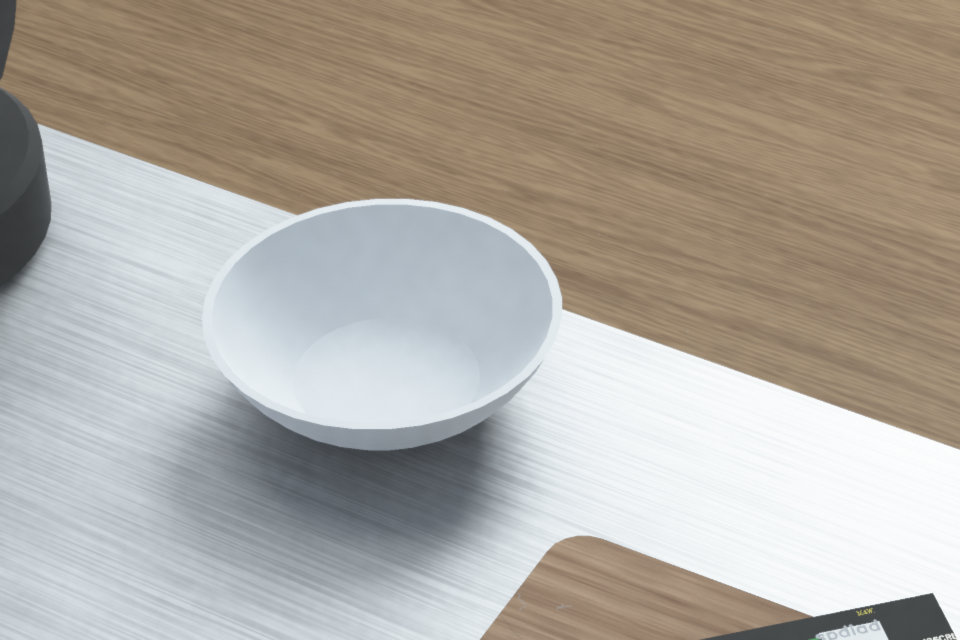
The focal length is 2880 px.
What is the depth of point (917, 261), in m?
2.08
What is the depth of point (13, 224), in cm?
96.0
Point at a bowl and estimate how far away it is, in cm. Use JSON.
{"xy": [382, 321], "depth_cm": 94.7}
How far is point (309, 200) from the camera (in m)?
2.15
